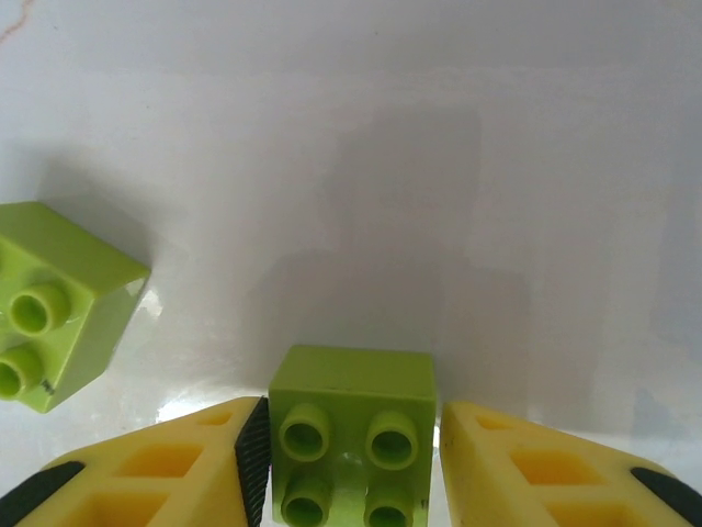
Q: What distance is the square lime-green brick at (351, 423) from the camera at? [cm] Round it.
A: approximately 8 centimeters
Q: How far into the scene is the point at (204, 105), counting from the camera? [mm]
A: approximately 91 millimeters
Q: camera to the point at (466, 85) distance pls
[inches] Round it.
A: approximately 3 inches
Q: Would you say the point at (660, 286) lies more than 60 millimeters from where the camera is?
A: yes
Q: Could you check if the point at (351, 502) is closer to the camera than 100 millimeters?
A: yes
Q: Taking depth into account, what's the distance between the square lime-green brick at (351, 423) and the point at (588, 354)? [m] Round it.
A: approximately 0.05 meters
